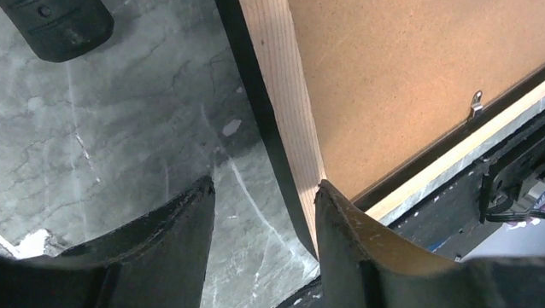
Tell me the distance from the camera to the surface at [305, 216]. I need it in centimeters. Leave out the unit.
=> 16
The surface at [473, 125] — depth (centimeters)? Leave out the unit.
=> 21
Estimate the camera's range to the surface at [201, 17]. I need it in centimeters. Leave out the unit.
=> 12
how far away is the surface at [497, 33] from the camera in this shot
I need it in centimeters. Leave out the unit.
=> 19
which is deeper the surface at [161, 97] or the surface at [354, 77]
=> surface at [354, 77]
